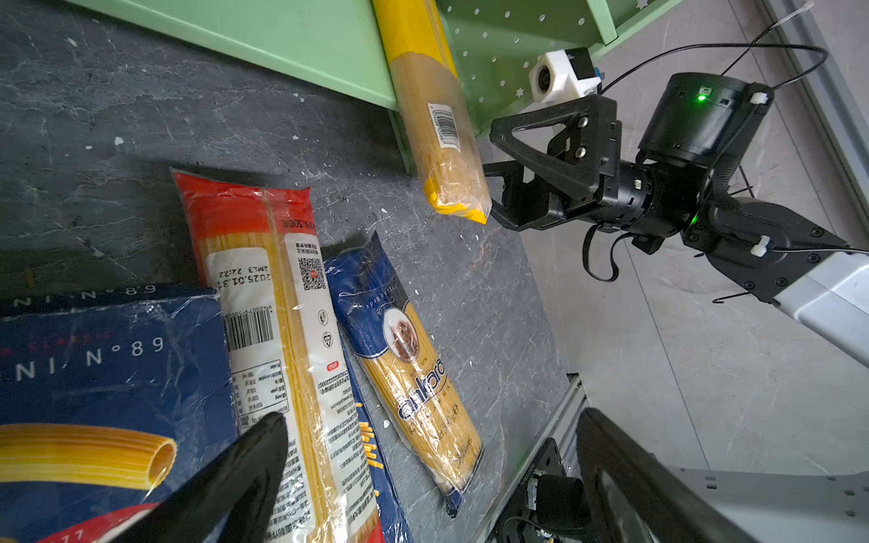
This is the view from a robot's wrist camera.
Tap the yellow spaghetti pack located at (432,117) on its side nearest the red spaghetti pack located at (277,301). Does it scoot right or left as the camera sees it?
Right
Suppose the red spaghetti pack located at (277,301) slid a tiny bit right within the picture. Would its on-screen distance from the yellow spaghetti pack located at (432,117) grow?
No
In OpenGL-style texture coordinates with v = 0 at the bottom of the image, which has the greater v, the yellow spaghetti pack located at (432,117) or the red spaghetti pack located at (277,301)?
The yellow spaghetti pack
